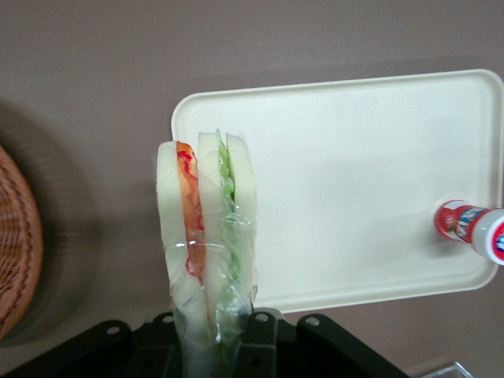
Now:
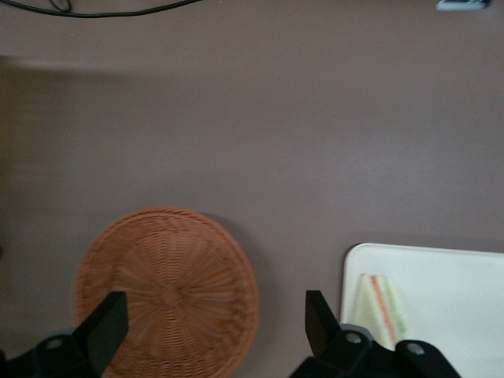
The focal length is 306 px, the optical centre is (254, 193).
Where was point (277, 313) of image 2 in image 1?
[96, 224]
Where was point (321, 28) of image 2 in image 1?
out of view
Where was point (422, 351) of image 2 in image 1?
on the gripper
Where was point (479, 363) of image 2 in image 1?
[364, 231]
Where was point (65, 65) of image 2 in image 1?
out of view
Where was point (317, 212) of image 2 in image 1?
[119, 65]
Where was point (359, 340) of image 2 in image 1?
on the gripper
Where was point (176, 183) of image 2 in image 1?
out of view
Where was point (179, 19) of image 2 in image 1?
out of view
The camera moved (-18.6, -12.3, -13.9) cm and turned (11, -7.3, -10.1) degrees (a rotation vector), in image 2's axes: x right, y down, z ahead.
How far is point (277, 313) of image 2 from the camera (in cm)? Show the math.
Same point in image 1: (96, 224)
Lens distortion: small
Without the rotation = (96, 224) rotated by (-11, 7.3, 10.1) degrees = (131, 257)
Disparity in x = 131 - 277 = -146 px
Pixels from centre = 131 - 254 = -123 px
Depth = (focal length · move right - pixels from centre · move ahead) / disparity = (306 · (-18.6) - (-123) · (-13.9)) / (-146) = (-5691.6 - 1709.7) / (-146) = -7401.3 / (-146) = 50.7 cm
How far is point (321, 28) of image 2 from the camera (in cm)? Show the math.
Same point in image 1: out of view, so can't triangulate
Depth ≈ 51.9 cm
